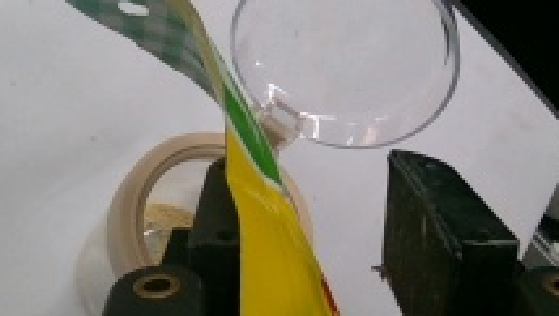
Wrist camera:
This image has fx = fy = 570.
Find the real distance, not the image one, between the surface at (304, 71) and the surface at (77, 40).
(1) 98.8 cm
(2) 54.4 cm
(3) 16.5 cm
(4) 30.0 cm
(3)
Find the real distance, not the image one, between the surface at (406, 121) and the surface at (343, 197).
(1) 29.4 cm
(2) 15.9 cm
(2)
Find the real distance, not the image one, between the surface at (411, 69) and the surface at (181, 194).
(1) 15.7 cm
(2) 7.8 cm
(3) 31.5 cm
(1)
